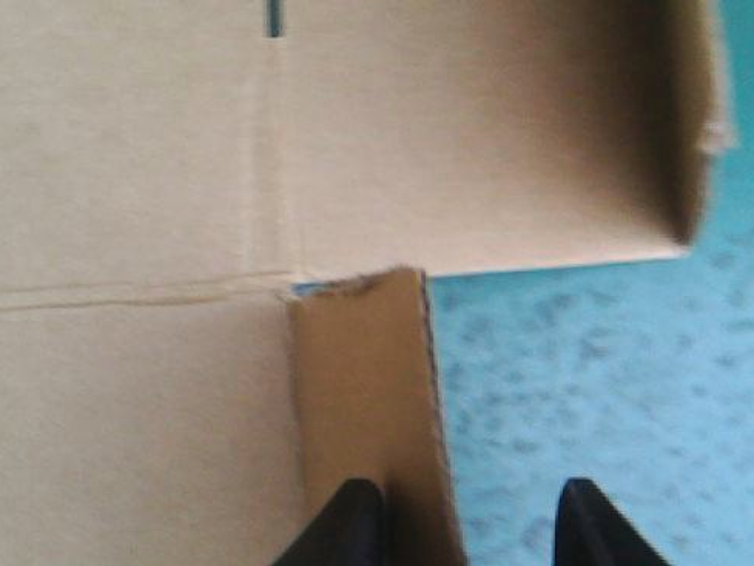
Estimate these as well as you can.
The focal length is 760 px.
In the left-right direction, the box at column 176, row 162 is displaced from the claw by 2.6 in to the left.
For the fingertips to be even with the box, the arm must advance 3.1 in.
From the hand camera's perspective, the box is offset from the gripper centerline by 1.9 in up.
